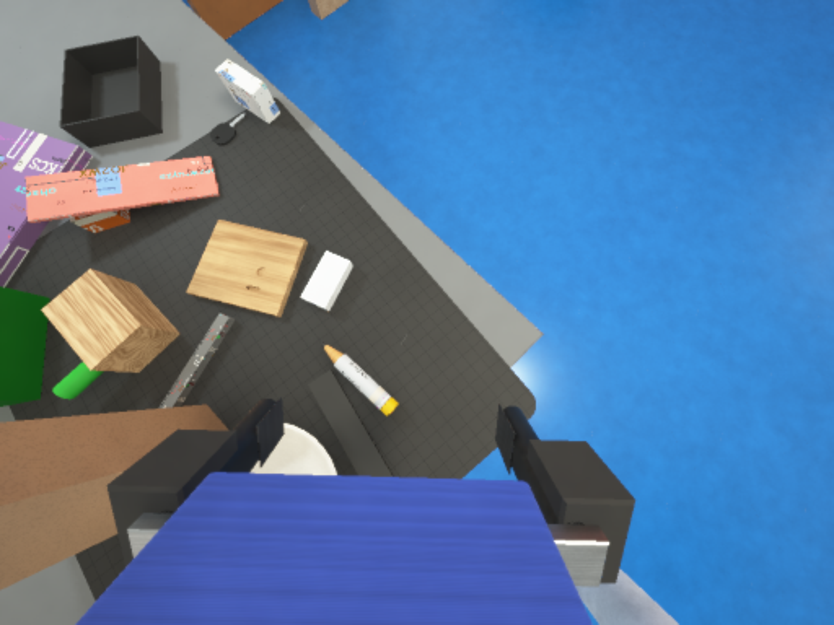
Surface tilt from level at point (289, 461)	2°
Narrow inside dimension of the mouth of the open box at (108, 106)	3.3 in
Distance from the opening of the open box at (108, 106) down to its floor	1.1 in
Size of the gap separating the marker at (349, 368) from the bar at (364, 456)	0.2 in
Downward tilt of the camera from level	77°
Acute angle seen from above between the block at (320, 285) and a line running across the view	66°
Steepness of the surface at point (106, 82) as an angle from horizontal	0°
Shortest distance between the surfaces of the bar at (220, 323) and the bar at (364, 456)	3.9 in
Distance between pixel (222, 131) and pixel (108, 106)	6.1 in
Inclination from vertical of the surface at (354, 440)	90°
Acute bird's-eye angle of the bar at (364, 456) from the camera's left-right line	57°
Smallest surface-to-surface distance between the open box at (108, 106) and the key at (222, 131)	2.4 in
